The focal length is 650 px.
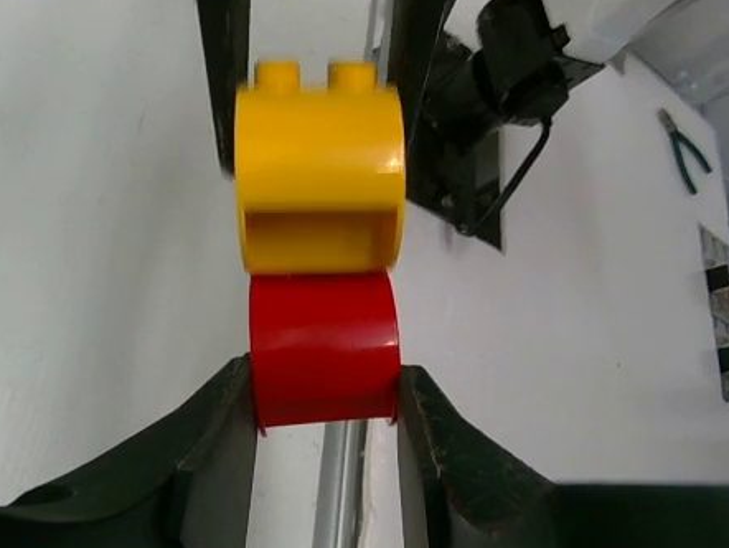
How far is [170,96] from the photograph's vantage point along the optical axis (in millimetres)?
414

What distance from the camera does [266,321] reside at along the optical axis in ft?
0.44

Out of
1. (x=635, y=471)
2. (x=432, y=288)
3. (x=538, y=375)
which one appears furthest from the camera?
(x=635, y=471)

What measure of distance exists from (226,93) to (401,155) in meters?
0.04

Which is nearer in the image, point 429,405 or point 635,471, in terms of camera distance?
point 429,405

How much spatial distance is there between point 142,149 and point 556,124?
46.8cm

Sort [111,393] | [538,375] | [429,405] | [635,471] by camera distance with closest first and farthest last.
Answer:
[429,405], [111,393], [538,375], [635,471]

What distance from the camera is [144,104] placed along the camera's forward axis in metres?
0.40

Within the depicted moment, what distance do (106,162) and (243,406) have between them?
11.52 inches

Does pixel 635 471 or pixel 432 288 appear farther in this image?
pixel 635 471

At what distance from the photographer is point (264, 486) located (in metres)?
0.37

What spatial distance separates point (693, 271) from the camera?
2.639 ft

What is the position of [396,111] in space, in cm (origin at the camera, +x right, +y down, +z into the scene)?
(0.6, -3.2, 12.9)

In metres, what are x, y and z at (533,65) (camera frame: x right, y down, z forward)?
(0.116, -0.143, 0.453)

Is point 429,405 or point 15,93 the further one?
point 15,93

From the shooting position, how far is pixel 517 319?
55.4 cm

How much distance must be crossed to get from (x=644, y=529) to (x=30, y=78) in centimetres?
40.3

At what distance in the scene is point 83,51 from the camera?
1.266 ft

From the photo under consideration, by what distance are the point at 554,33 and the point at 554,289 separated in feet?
0.80

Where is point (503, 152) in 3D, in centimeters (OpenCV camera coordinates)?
(13.2, -11.4, 62.0)

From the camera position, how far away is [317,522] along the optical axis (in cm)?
38.2

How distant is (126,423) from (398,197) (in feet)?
0.86

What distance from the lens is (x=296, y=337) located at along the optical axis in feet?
0.44
